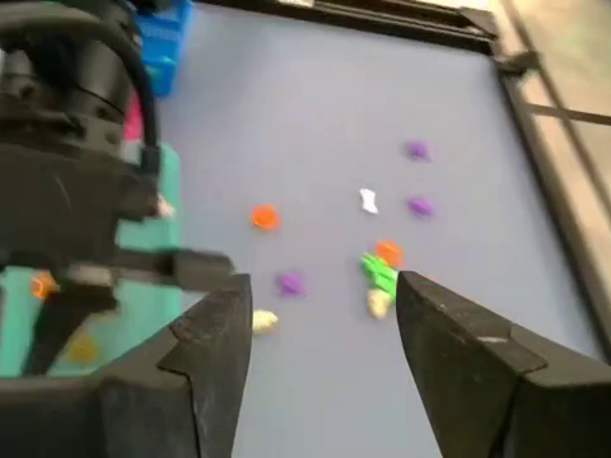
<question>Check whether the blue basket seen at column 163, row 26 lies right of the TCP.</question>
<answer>No.</answer>
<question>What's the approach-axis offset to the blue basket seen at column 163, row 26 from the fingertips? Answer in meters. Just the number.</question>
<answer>0.412</answer>
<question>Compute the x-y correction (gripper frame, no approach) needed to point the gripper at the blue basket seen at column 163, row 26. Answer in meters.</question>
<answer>left 0.144, up 0.105</answer>
